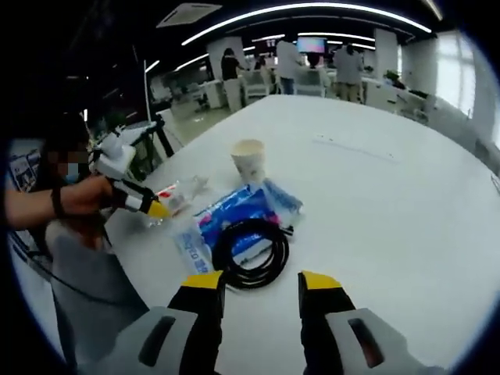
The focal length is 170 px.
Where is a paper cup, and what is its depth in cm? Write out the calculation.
Position in the image: (247, 152)
Edge pixels: (234, 161), (263, 160)
Apparent size = sqrt((263 - 234)**2 + (161 - 160)**2) = 29 px
Actual size ~ 5.9 cm
Distance from the camera = focal length * actual size / apparent size = 170 * 5.9 / 29 = 34.6 cm
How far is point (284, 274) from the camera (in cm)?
21.9
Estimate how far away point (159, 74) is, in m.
3.27
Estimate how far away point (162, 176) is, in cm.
47.3
